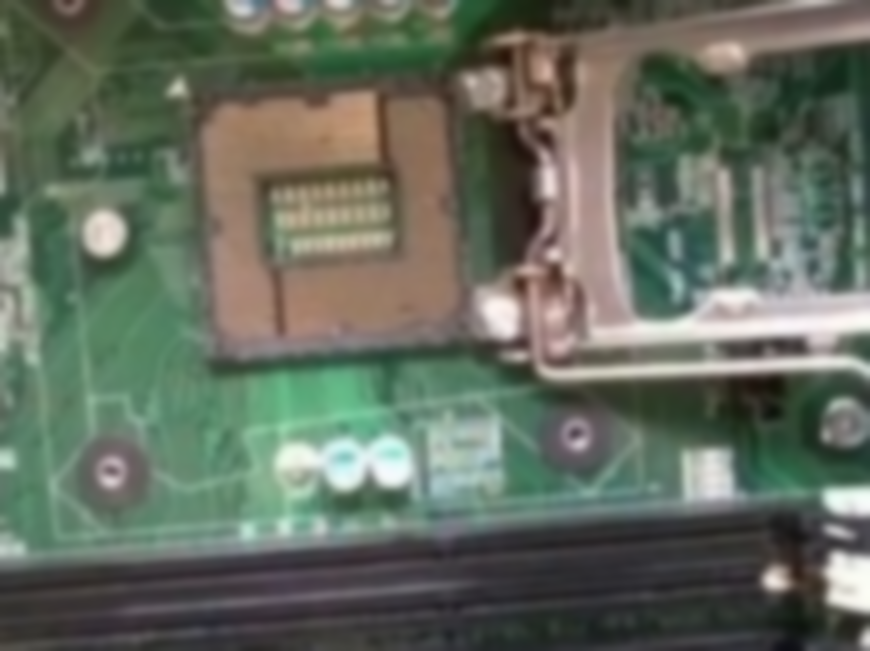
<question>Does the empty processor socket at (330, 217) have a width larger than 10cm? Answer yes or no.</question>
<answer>no</answer>
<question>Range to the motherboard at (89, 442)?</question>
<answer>Around 20.0cm.</answer>
